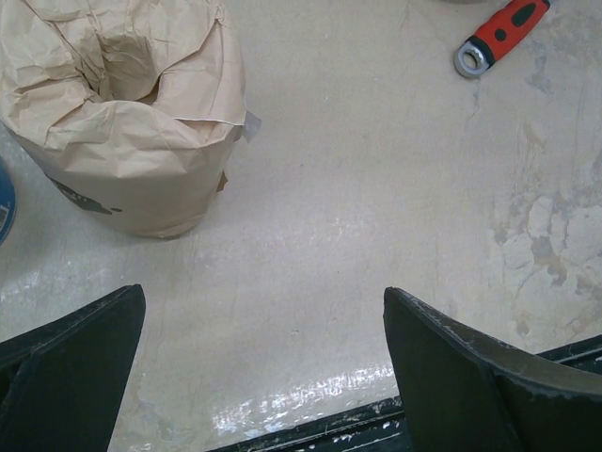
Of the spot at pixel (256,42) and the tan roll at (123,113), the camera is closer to the tan roll at (123,113).
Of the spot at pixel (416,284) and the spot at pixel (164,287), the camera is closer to the spot at pixel (164,287).
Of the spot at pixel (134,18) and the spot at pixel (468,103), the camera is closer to the spot at pixel (134,18).
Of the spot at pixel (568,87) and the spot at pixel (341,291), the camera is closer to the spot at pixel (341,291).
